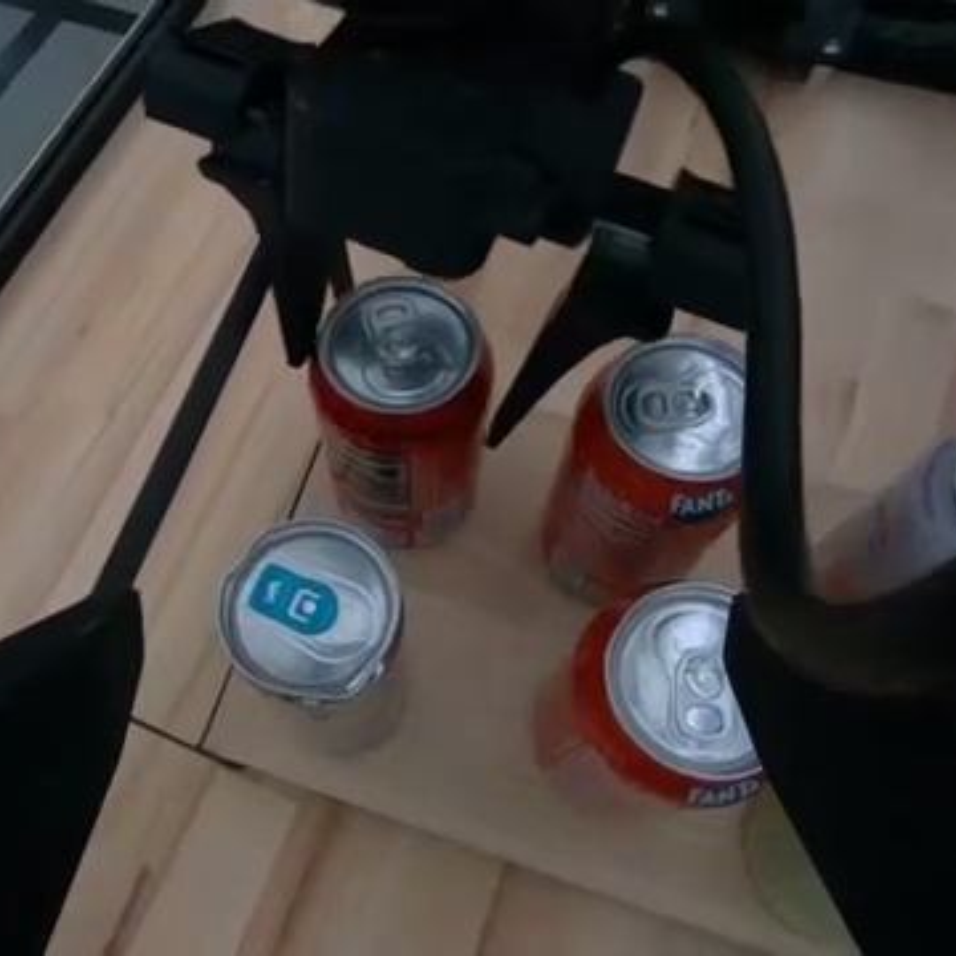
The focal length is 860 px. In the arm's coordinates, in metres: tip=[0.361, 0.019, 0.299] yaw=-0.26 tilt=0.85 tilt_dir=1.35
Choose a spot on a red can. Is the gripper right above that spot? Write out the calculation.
Red can: pixel (402, 367)
Spot straight below the gripper: (424, 863)
Offset right in the picture ≈ -0.004 m
Offset up in the picture ≈ 0.136 m
Picture right, in the arm's axes = (cos(yaw), sin(yaw)) = (cos(-0.26), sin(-0.26)) = (0.966, -0.257)
Picture up, in the arm's axes = (-sin(yaw), cos(yaw)) = (0.257, 0.966)
Move = offset right × picture right + offset up × picture up = -0.004 × (0.966, -0.257) + 0.136 × (0.257, 0.966) = (0.031, 0.132) m
Goal = tip + move = (0.361, 0.019) + (0.031, 0.132) = (0.392, 0.151) m
Distance to move = √(0.031² + 0.132²) = 0.136 m
Lined up (within 0.02 m)? 0.136 ≥ 0.02, so no
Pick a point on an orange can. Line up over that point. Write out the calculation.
Orange can: pixel (638, 718)
Spot straight below the gripper: (424, 863)
Offset right in the picture ≈ 0.058 m
Offset up in the picture ≈ 0.021 m
Picture right, in the arm's axes = (cos(yaw), sin(yaw)) = (cos(-0.26), sin(-0.26)) = (0.966, -0.257)
Picture up, in the arm's axes = (-sin(yaw), cos(yaw)) = (0.257, 0.966)
Move = offset right × picture right + offset up × picture up = 0.058 × (0.966, -0.257) + 0.021 × (0.257, 0.966) = (0.061, 0.005) m
Goal = tip + move = (0.361, 0.019) + (0.061, 0.005) = (0.422, 0.024) m
Distance to move = √(0.061² + 0.005²) = 0.061 m
Already lined up (within 0.02 m)? 0.061 ≥ 0.02, so no
